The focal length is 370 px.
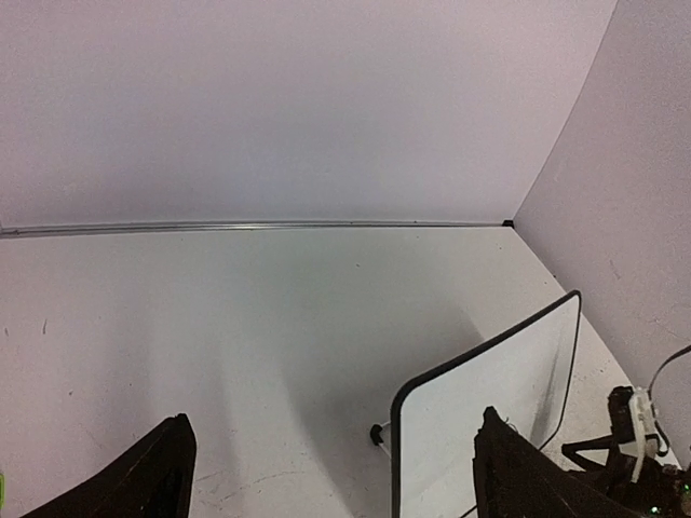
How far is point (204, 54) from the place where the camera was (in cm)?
44.3

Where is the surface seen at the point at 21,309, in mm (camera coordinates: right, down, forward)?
(-442, 80, 380)

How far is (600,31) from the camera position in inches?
22.03

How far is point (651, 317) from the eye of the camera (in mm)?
532

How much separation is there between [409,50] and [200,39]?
0.322 m

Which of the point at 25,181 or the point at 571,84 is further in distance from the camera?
the point at 571,84

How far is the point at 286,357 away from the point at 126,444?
0.223m

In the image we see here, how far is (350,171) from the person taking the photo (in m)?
0.658

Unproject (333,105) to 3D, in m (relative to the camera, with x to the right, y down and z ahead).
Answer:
(-0.005, -0.236, 0.558)

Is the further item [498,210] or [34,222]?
[498,210]

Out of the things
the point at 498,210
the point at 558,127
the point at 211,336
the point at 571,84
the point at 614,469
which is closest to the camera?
the point at 614,469

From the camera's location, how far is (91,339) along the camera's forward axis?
389 mm

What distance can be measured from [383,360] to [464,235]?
0.403 meters

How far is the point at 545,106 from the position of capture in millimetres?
671

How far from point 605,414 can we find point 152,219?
863 mm

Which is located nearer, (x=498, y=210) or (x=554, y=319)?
(x=554, y=319)

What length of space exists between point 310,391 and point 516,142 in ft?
2.181

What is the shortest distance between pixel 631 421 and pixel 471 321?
0.338 meters

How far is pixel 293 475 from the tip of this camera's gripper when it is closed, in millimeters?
308

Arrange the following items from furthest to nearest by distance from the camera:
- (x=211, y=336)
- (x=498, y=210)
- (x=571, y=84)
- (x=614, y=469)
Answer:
1. (x=498, y=210)
2. (x=571, y=84)
3. (x=211, y=336)
4. (x=614, y=469)

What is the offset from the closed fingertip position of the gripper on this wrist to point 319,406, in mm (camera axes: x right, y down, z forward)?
(-20, 129, 313)

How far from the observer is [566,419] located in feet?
1.481

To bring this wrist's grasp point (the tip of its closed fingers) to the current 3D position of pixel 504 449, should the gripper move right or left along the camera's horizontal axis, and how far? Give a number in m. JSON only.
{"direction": "right", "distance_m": 0.041}

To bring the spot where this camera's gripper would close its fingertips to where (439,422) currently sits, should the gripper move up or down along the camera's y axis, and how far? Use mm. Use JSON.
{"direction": "down", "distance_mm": 71}

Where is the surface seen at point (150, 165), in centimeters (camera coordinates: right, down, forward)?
(-29.9, -14.0, 53.1)

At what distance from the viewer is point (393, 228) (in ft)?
2.370

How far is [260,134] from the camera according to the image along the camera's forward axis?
1.828ft
